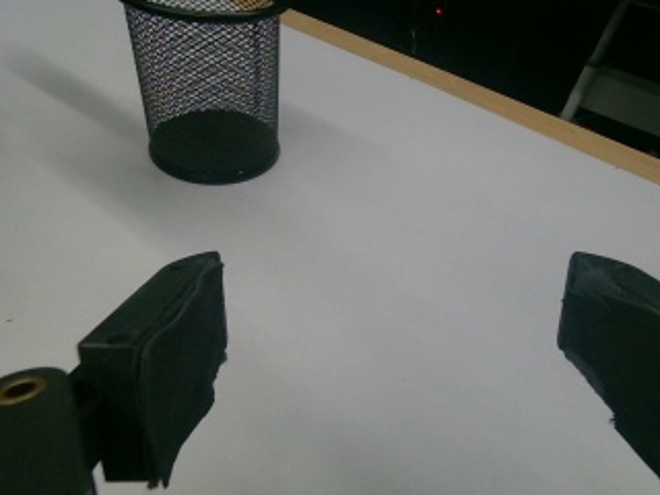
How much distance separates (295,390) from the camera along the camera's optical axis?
0.18m

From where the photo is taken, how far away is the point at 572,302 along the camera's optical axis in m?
0.09

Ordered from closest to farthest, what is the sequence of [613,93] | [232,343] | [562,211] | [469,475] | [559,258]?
1. [469,475]
2. [232,343]
3. [559,258]
4. [562,211]
5. [613,93]

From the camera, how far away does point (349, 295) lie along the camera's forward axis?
0.22 m

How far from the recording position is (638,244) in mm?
278

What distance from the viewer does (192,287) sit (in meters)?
0.08

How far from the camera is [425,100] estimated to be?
0.40 meters

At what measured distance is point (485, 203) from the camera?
0.29 meters

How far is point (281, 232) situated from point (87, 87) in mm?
215

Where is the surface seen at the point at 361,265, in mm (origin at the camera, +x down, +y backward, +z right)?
(9, -240, 17)

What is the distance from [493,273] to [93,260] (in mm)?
207

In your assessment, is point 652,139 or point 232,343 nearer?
point 232,343

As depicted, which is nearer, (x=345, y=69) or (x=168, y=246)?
(x=168, y=246)

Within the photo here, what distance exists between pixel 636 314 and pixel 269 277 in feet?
0.58

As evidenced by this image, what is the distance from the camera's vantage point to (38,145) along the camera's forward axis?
0.944ft

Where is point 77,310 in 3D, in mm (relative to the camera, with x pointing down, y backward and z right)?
(28, -203, -111)

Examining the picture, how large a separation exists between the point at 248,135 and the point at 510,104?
0.32 meters
